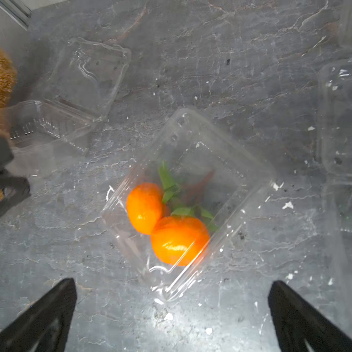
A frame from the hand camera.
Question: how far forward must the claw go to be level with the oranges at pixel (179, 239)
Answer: It's 3.5 inches.

